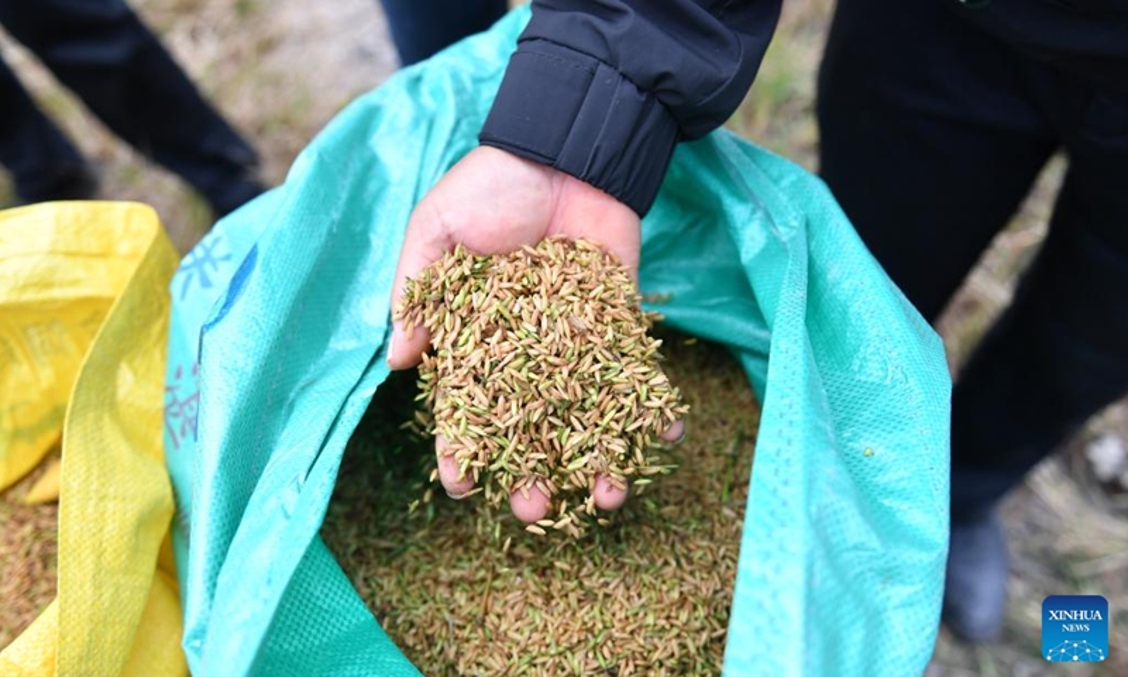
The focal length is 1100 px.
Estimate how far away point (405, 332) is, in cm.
50.1
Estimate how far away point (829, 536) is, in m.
0.415
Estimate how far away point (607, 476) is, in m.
0.489
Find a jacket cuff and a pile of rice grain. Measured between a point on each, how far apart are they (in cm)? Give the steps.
Jacket cuff: pixel (583, 122), depth: about 49.0 cm
Pile of rice grain: pixel (543, 374), depth: about 49.3 cm
Offset in the image plane: about 11.4 cm
Depth offset = 49.3 - 49.0 = 0.3 cm
Distance = sqrt(offset in the image plane^2 + depth offset^2) = sqrt(11.4^2 + 0.3^2) = 11.4 cm
